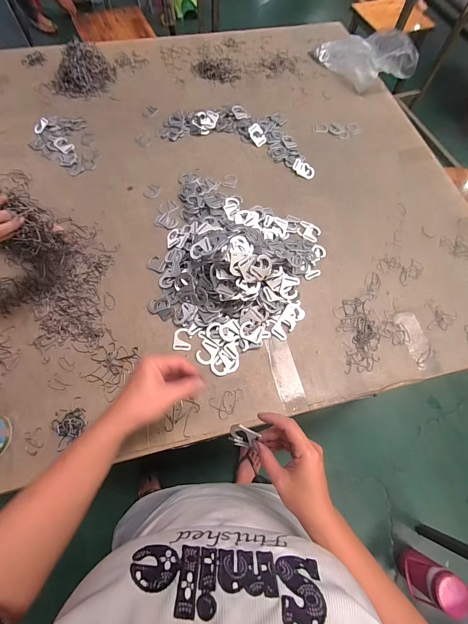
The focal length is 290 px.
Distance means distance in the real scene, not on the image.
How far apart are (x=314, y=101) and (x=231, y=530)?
103.5 cm

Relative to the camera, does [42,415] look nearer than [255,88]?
Yes

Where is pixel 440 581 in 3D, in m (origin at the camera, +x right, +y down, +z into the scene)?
(0.635, 0.825, 0.875)

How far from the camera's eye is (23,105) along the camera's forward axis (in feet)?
2.584

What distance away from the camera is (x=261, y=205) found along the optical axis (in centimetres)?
69.4

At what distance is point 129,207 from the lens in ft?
2.208

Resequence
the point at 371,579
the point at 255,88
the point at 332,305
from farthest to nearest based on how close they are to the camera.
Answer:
the point at 255,88, the point at 332,305, the point at 371,579

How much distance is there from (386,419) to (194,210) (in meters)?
1.192

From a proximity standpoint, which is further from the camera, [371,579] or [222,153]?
[222,153]

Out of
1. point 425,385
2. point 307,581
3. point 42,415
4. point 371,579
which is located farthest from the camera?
point 425,385

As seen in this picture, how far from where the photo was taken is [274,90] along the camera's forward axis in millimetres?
858

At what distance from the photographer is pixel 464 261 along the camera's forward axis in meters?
0.640

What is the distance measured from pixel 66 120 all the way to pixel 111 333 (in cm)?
62.4

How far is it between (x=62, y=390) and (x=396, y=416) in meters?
1.300

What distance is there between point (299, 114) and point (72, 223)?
2.258ft

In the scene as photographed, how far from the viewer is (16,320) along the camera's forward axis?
1.813 feet

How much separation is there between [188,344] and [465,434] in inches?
53.51

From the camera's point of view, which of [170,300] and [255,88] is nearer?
[170,300]

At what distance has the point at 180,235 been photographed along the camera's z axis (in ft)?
2.033

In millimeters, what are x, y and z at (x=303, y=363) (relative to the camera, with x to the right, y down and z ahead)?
(132, 97, 542)

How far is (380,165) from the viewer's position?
0.748 meters

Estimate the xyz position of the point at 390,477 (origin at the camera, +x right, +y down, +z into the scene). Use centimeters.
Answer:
(66.3, 70.0, 120.9)

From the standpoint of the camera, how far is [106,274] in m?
0.599
